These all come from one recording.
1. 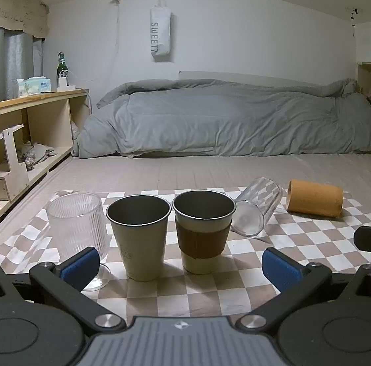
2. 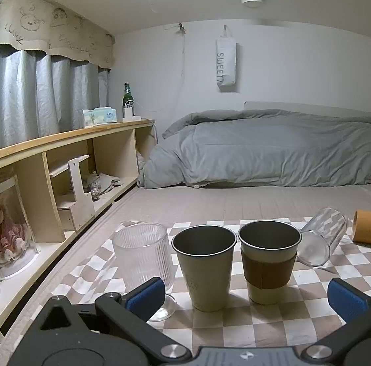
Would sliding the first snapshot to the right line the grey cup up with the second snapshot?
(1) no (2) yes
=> 2
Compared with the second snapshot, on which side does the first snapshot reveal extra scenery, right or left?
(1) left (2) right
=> 2
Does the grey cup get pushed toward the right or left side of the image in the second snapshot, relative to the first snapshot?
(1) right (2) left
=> 1
